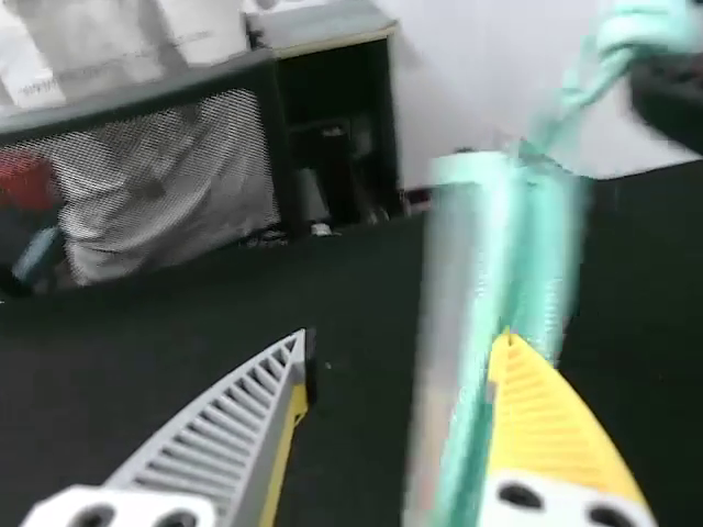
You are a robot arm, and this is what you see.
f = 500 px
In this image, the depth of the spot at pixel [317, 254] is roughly 51 cm.
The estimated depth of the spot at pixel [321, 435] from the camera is 33 cm.
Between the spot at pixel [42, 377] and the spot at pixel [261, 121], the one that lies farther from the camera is the spot at pixel [261, 121].
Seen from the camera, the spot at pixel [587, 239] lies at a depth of 46 cm.
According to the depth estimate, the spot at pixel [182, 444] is 9 cm from the camera.
